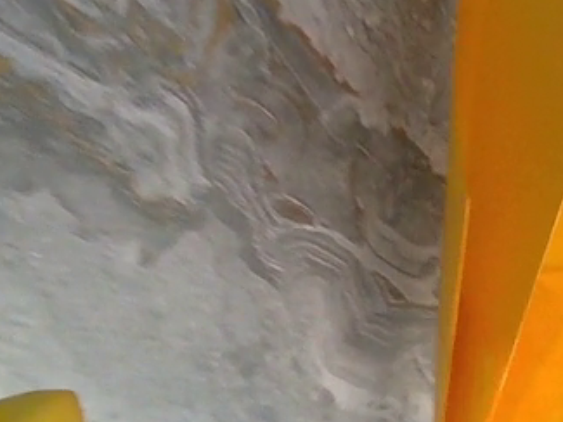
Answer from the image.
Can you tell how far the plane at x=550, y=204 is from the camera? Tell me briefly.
14.4 cm, roughly.

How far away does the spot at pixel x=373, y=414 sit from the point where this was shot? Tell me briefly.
I'd estimate 21.9 cm.

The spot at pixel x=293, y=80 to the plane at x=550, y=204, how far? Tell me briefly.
I'd say 6.8 cm.

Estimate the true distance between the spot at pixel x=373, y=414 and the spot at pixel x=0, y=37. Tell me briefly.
Around 15.7 cm, point to point.

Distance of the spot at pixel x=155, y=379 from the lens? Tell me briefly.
The camera is 16.2 cm from the spot at pixel x=155, y=379.

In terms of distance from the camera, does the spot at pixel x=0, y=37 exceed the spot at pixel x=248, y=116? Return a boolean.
False

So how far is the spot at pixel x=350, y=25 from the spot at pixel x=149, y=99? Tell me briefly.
My estimate is 6.0 cm.

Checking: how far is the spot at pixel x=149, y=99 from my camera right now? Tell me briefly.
About 14.4 cm.

